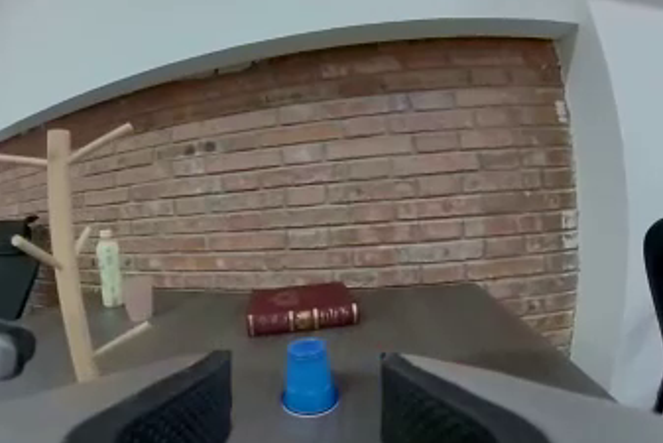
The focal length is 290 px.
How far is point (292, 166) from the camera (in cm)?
82.6
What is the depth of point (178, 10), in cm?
74.1
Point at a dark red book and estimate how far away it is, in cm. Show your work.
Position in the image: (301, 308)
Opposite edges: (247, 315), (356, 303)
Apparent span = sqrt((356 - 247)^2 + (315 - 303)^2) = 110 px
True span ≈ 21.8 cm
Depth = focal length * true span / apparent span = 290 * 21.8 / 110 = 57.5 cm
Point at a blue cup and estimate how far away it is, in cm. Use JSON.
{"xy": [305, 377], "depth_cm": 32.4}
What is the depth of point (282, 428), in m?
0.294
